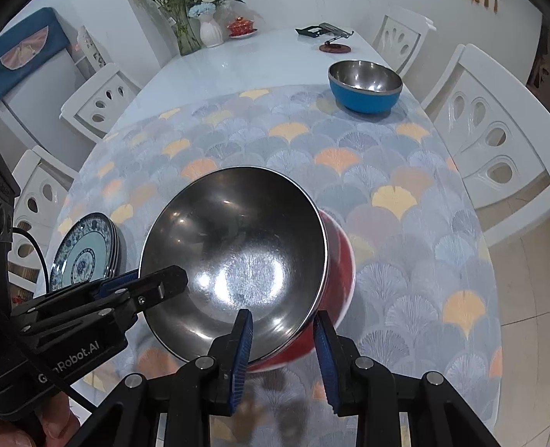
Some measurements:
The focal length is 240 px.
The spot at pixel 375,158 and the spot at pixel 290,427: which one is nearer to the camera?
The spot at pixel 290,427, I think.
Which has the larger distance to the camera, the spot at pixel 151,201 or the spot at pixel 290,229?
The spot at pixel 151,201 is farther.
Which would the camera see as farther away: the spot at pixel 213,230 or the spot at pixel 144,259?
The spot at pixel 213,230 is deeper.
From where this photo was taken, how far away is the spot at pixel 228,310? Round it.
Roughly 15 cm.
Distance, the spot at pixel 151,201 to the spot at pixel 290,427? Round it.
~34 cm
